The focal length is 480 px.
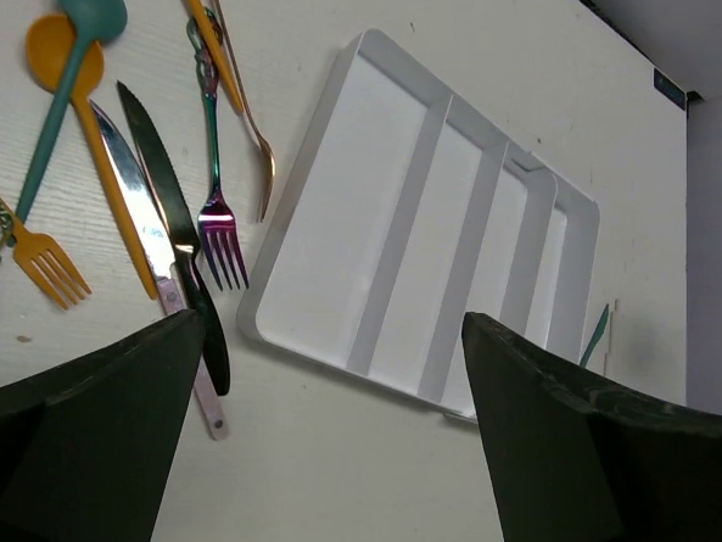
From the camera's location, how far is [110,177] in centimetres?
29.2

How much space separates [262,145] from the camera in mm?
352

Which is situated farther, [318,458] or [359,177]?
[359,177]

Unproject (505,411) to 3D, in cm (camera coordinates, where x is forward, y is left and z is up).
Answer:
(11.1, -3.3, -3.2)

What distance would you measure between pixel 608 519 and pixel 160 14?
0.372 metres

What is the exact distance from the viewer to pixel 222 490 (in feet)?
1.073

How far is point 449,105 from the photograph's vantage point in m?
0.430

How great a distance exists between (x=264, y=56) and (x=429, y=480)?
0.386m

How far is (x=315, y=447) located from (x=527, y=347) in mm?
294

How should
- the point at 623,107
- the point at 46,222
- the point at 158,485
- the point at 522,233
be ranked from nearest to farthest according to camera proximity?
the point at 158,485 < the point at 46,222 < the point at 522,233 < the point at 623,107

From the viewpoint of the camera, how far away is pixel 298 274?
0.367 m

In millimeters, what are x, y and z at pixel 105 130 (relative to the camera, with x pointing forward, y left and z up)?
(294, 161, 88)

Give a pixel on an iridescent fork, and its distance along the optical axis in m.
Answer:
[217,216], 0.334 m

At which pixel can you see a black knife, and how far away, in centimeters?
[175,216], 31.6 centimeters

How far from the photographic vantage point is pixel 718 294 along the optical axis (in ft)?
2.575

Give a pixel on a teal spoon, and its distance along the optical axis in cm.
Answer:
[83,9], 27.7 cm

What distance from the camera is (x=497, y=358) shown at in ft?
0.382

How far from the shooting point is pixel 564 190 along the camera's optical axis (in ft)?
1.748

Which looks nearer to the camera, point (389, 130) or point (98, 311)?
point (98, 311)

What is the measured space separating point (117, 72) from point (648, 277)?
70.1 centimetres
